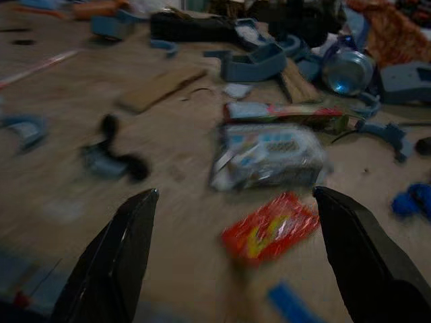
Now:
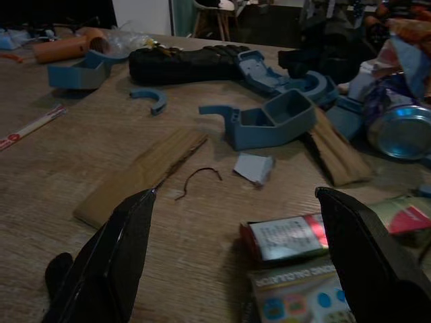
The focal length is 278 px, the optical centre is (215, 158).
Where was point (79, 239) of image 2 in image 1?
[118, 113]
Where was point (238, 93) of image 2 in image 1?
[233, 51]
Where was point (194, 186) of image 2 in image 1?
[195, 96]
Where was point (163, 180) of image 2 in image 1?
[174, 91]
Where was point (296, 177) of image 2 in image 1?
[267, 98]
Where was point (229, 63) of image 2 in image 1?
[228, 28]
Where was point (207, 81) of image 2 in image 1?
[210, 42]
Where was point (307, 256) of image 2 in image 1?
[261, 121]
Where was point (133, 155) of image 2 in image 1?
[153, 78]
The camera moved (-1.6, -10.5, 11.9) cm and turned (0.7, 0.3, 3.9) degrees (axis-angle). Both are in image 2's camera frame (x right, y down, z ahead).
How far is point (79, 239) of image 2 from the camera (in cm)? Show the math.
In image 1: (118, 113)
Lens distortion: small
Corrected for the turn = (118, 113) rotated by (-0.7, -0.3, -3.9) degrees = (114, 123)
Parallax in y = 123 − 239 = -116 px
Pixels from centre = 123 − 158 = -35 px
Depth = (focal length × move down − pixels from centre × move ahead) / parallax = (278 × (-10.5) − (-35) × 11.9) / (-116) = (-2919 − (-416.5)) / (-116) = -2502.5 / (-116) = 21.6 cm
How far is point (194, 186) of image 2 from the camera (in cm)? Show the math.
In image 1: (195, 96)
Lens distortion: small
Corrected for the turn = (195, 96) rotated by (-0.7, -0.3, -3.9) degrees = (190, 101)
Parallax in y = 101 − 186 = -85 px
Pixels from centre = 101 − 158 = -57 px
Depth = (focal length × move down − pixels from centre × move ahead) / parallax = (278 × (-10.5) − (-57) × 11.9) / (-85) = (-2919 − (-678.3)) / (-85) = -2240.7 / (-85) = 26.4 cm
